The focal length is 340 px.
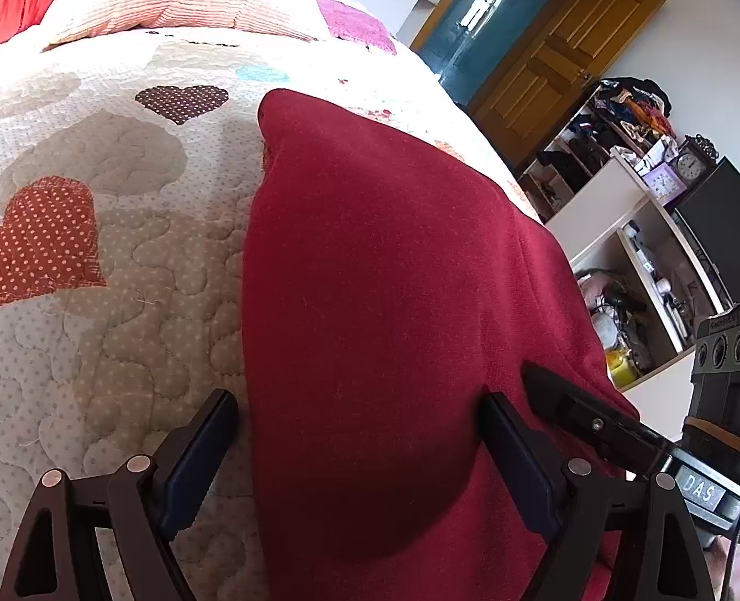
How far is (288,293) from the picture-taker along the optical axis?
99mm

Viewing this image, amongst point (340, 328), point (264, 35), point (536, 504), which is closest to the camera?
point (536, 504)

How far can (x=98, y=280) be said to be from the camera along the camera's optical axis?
11.1 centimetres

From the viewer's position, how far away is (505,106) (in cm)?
234.2

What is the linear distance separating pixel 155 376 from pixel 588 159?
215.5 centimetres

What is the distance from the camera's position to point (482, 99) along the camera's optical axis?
8.479 ft

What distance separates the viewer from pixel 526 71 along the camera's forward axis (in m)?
2.127

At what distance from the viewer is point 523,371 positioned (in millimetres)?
130

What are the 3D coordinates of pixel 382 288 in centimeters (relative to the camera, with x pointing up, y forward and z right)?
(0.4, 10.2, 0.4)

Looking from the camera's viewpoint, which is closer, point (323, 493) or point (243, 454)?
point (323, 493)

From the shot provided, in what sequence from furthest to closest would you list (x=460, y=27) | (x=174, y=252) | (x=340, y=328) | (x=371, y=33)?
(x=460, y=27) > (x=371, y=33) > (x=174, y=252) > (x=340, y=328)

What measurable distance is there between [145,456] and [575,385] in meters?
0.154

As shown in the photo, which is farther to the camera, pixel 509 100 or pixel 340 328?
pixel 509 100

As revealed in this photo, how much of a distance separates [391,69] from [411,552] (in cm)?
62.1

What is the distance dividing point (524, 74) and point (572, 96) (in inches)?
24.30

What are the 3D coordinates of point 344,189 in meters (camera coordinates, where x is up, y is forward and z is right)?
(0.038, 0.111, -0.009)

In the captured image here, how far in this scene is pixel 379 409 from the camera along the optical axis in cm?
9.1

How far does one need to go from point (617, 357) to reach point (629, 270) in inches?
18.29

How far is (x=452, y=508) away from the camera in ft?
0.289

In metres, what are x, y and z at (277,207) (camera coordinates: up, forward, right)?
(0.031, 0.108, -0.031)

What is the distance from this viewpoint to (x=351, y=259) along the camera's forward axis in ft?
0.335

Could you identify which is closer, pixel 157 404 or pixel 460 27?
pixel 157 404

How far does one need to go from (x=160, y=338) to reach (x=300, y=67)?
363 millimetres
